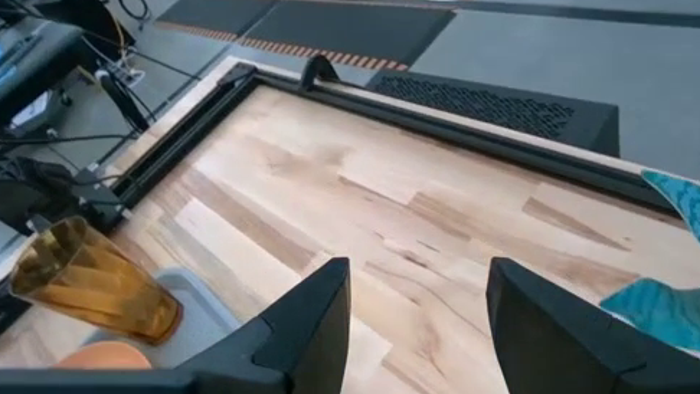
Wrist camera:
Which is the more distant of the spot at <241, 361> and the spot at <45, 252>? Use a full sentence.
Between the spot at <241, 361> and the spot at <45, 252>, the greater distance from the camera belongs to the spot at <45, 252>.
Which is the more distant of the spot at <483, 20> and the spot at <365, 248>? Use a full sentence.
Between the spot at <483, 20> and the spot at <365, 248>, the greater distance from the camera belongs to the spot at <483, 20>.
Which is the more distant of the spot at <500, 17> and the spot at <107, 259>? Use a full sentence.
Between the spot at <500, 17> and the spot at <107, 259>, the greater distance from the camera belongs to the spot at <500, 17>.
how far is it the spot at <500, 17> to the spot at <241, 361>
A rough figure will do. Use a full sentence.
The distance of the spot at <500, 17> from the spot at <241, 361> is about 255 cm.
So how far away from us is the spot at <317, 89> in this picture? A rough figure will do. Use a full sentence.
From the viewpoint of this photo, the spot at <317, 89> is 74 cm away.
From the spot at <45, 252>, how far is the spot at <317, 89>? A rough figure will do. Use a full sentence.
Going straight from the spot at <45, 252> to the spot at <317, 89> covers 43 cm.
